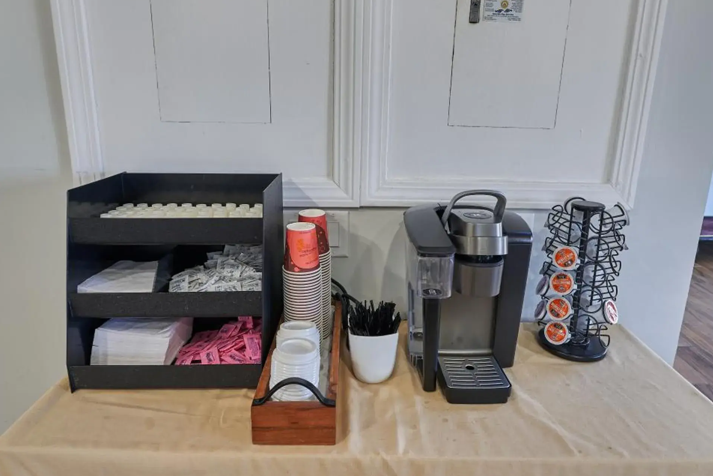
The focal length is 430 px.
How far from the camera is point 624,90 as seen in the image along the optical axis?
1013 millimetres

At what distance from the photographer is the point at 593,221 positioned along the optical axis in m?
0.99

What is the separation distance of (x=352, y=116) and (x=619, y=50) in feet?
2.14

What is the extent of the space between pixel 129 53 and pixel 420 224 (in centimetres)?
76

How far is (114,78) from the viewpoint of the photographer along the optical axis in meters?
0.99

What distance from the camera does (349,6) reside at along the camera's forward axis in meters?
0.93

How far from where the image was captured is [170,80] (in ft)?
3.25

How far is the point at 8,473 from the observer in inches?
28.4

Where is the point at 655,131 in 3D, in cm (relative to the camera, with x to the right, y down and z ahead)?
(75, -27, 106)

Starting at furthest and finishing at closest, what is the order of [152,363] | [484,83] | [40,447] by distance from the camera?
[484,83] → [152,363] → [40,447]

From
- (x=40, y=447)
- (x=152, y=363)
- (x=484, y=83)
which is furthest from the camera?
(x=484, y=83)

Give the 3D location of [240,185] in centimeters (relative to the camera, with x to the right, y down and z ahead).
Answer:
(-27, -13, 103)

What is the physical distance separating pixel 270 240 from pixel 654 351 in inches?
40.9

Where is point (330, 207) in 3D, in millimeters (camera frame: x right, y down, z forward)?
(-65, -80, 1085)

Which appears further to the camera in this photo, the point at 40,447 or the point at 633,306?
the point at 633,306

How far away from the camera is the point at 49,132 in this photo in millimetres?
1030

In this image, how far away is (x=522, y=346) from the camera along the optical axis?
100 centimetres

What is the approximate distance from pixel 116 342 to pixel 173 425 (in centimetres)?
20

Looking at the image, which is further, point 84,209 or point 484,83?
point 484,83

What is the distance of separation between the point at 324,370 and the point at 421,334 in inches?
8.3

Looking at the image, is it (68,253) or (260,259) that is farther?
(260,259)

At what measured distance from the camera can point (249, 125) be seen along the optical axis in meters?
1.02

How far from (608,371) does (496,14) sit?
2.65 feet
